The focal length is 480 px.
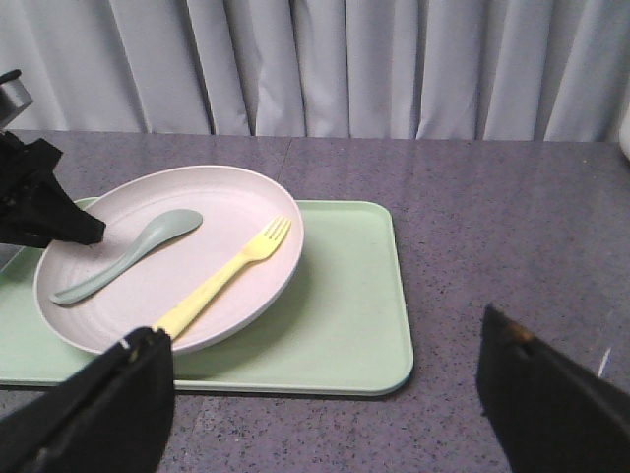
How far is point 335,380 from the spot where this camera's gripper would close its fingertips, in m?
0.261

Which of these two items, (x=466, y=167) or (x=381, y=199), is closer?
(x=381, y=199)

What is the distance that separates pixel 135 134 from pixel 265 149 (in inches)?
8.95

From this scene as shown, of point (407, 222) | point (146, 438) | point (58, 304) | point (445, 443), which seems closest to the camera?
point (146, 438)

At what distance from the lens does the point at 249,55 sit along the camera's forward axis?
731mm

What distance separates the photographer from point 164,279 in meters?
0.457

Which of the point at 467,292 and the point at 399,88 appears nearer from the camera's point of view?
the point at 467,292

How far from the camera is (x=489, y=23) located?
0.671 metres

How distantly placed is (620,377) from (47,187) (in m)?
0.480

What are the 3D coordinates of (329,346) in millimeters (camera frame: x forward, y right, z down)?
(391, 14, 98)

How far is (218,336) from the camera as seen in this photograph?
0.359 metres

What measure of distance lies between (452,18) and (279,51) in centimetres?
24.4

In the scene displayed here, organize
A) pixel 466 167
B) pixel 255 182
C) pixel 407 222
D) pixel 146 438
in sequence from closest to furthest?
pixel 146 438
pixel 255 182
pixel 407 222
pixel 466 167

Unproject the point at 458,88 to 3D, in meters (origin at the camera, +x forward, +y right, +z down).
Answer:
(0.720, 0.216, -0.202)

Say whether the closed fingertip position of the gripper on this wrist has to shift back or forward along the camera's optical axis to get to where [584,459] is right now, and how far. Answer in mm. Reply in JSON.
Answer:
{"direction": "back", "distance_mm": 43}

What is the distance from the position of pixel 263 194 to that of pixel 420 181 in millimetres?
233

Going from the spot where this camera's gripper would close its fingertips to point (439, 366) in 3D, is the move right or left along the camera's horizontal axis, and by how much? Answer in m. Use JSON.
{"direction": "right", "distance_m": 0.096}

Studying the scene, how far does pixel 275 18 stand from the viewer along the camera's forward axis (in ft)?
2.242

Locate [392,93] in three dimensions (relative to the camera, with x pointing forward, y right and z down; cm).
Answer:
(74.3, 12.3, -20.1)

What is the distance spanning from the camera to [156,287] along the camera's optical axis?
1.471 feet

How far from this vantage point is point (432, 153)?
28.17 inches

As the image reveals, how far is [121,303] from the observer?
432 millimetres

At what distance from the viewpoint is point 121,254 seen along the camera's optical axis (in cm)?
48.5

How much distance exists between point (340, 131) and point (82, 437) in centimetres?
72.5

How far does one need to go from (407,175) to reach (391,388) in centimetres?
36.5

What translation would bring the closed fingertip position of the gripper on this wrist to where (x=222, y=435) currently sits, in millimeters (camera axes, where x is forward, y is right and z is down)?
(214, -63, 110)

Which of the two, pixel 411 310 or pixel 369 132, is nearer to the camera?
pixel 411 310
